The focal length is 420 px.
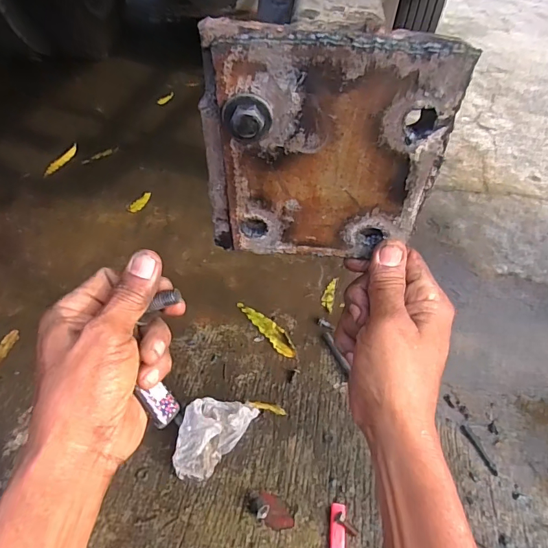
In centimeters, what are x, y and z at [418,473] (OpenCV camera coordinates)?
(8.7, 12.0, 25.5)

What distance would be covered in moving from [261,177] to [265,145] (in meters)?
0.023

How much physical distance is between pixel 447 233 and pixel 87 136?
128.1cm

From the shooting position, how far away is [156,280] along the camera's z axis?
278mm

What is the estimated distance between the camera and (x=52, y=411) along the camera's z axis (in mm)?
226

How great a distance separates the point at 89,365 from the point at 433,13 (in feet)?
5.977

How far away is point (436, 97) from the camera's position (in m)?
0.204

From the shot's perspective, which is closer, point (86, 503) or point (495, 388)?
point (86, 503)

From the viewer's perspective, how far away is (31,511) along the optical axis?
0.708 ft

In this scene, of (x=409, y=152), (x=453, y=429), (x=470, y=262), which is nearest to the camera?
(x=409, y=152)

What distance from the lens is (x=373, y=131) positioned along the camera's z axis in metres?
0.221

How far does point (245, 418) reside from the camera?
2.448ft

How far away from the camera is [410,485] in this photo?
0.258 metres

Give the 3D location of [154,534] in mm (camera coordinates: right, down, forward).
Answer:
(-184, 400, 651)

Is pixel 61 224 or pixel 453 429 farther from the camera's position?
pixel 61 224

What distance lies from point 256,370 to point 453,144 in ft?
4.076

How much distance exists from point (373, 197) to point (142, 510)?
25.79 inches

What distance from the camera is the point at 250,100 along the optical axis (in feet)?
0.690

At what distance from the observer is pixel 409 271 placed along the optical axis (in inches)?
11.52

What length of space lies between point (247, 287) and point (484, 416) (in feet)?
1.900

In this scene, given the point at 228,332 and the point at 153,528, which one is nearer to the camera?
the point at 153,528

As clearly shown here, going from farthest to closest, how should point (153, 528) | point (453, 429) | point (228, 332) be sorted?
point (228, 332) → point (453, 429) → point (153, 528)

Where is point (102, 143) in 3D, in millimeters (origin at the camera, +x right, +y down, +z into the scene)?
(-614, -466, 1511)
